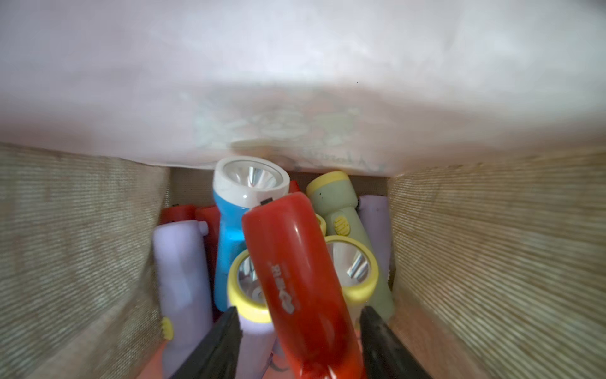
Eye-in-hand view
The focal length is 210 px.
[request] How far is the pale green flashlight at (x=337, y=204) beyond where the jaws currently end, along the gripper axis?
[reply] 10.0 centimetres.
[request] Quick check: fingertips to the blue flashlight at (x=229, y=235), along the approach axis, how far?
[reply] 5.1 centimetres.
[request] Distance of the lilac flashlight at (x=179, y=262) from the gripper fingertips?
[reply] 11.9 centimetres.
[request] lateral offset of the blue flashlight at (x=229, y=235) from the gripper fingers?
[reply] Left by 4.6 centimetres.
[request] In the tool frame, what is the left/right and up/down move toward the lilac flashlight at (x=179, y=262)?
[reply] Left by 9.4 centimetres, down by 3.3 centimetres.
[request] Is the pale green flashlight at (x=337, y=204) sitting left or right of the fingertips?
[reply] Right.
